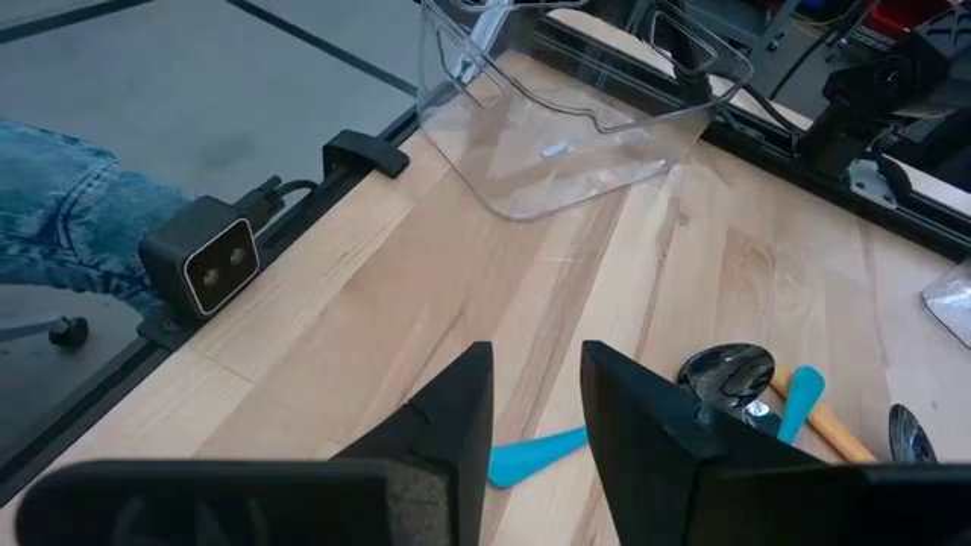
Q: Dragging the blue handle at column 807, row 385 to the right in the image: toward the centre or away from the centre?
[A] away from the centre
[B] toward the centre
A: A
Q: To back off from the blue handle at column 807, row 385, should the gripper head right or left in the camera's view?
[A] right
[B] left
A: B
